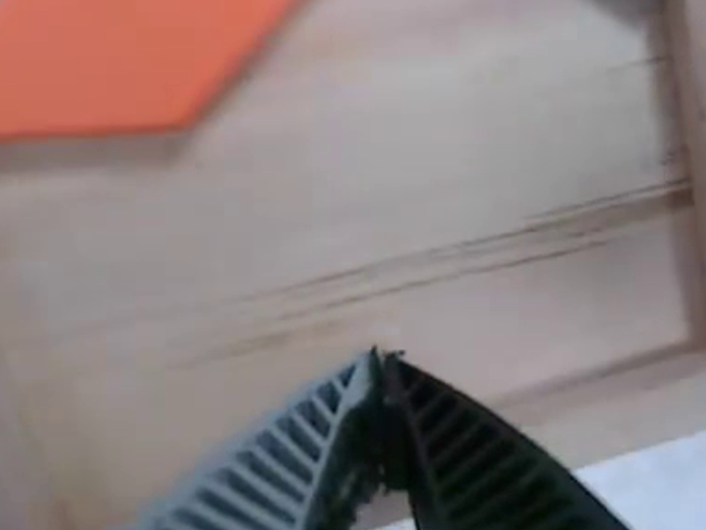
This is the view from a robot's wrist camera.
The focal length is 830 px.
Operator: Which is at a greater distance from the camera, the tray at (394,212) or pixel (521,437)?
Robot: the tray at (394,212)
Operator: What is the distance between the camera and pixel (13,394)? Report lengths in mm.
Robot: 135 mm
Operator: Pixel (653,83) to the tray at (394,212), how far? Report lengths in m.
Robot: 0.046 m
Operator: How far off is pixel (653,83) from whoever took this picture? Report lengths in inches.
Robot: 5.0 in
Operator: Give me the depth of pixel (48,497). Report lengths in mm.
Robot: 138 mm
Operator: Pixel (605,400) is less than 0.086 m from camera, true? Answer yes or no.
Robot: no
